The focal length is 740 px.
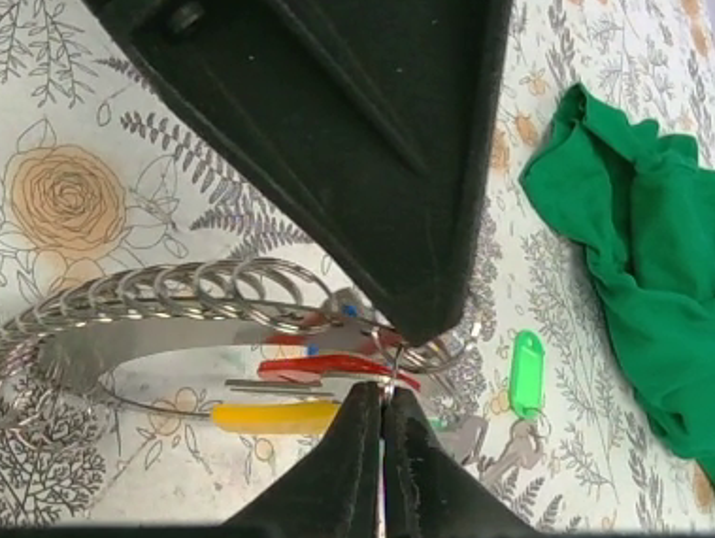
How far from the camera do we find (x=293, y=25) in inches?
4.49

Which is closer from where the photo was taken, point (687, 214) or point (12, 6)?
point (12, 6)

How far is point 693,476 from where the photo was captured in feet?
1.57

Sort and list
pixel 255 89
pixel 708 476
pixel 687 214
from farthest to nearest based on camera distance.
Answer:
1. pixel 708 476
2. pixel 687 214
3. pixel 255 89

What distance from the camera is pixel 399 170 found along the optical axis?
12.9 centimetres

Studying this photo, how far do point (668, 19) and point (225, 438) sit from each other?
0.53 m

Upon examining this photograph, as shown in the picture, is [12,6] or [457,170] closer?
[457,170]

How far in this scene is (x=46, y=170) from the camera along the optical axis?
248 mm

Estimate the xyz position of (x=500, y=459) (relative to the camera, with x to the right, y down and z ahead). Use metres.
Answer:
(0.071, 0.094, 0.358)

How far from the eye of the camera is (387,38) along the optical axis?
11.9 centimetres

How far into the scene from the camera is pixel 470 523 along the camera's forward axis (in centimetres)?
8.0

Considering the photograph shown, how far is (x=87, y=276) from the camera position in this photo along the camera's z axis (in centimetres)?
24.9

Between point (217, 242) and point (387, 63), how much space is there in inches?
6.86

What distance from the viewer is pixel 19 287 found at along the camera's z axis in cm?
23.4

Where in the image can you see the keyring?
(134,335)

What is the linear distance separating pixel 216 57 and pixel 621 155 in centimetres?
37.3

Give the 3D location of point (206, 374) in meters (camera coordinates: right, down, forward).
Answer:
(-0.054, 0.038, 0.267)

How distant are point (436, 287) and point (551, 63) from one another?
372mm
